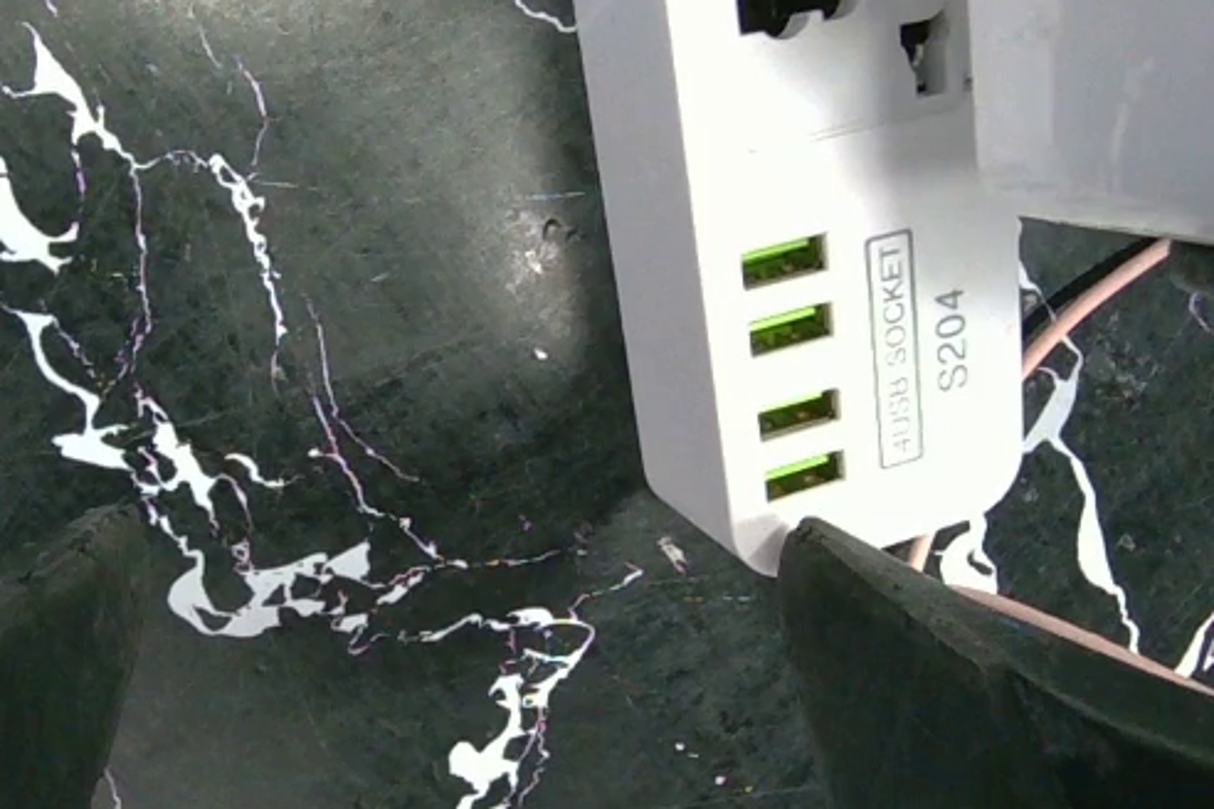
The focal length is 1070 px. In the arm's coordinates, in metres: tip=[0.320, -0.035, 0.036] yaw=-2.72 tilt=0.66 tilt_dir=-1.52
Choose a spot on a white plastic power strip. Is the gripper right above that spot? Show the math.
White plastic power strip: pixel (734, 178)
Where the gripper would land: (426, 488)
Offset right in the image ~ 0.033 m
Offset up in the image ~ 0.050 m
Image right, in the arm's axes = (cos(yaw), sin(yaw)) = (cos(-2.72), sin(-2.72)) = (-0.912, -0.409)
Image up, in the arm's axes = (-sin(yaw), cos(yaw)) = (0.409, -0.912)
Move = offset right * image right + offset up * image up = 0.033 * (-0.912, -0.409) + 0.050 * (0.409, -0.912) = (-0.010, -0.059) m
Goal = tip + move = (0.320, -0.035) + (-0.010, -0.059) = (0.310, -0.094) m
Distance to move = sqrt((-0.010)**2 + (-0.059)**2) = 0.060 m
Lined up (within 0.02 m)? 0.060 >= 0.02, so no
